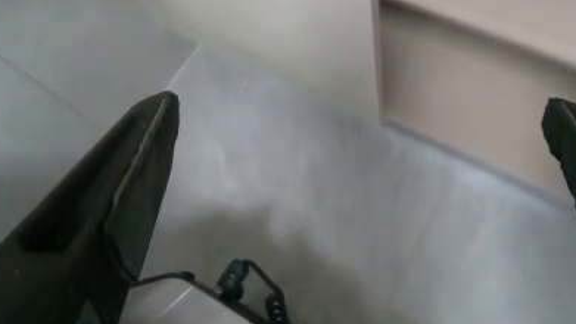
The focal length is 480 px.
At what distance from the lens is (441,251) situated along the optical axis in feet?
1.97

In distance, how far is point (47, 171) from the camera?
812 millimetres

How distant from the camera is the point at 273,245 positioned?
0.65 meters

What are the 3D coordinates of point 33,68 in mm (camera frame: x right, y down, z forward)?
(-364, -136, 708)

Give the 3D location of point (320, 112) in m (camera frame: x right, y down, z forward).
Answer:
(0.048, -0.073, 0.696)

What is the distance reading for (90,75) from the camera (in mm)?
791

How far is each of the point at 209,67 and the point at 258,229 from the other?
26.9cm

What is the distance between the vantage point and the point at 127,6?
0.78m

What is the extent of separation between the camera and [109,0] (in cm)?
75.1

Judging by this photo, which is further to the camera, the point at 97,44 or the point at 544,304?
the point at 97,44

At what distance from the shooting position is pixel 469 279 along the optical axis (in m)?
0.58

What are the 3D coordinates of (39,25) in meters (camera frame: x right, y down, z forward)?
(-0.347, -0.192, 0.684)

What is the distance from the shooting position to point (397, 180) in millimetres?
642

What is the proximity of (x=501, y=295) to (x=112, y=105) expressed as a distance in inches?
26.80

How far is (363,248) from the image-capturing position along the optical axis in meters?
0.62

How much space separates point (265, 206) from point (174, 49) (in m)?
0.35

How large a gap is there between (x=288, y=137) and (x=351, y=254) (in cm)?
18.7

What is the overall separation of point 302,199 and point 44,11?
17.47 inches

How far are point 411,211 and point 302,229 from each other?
146mm
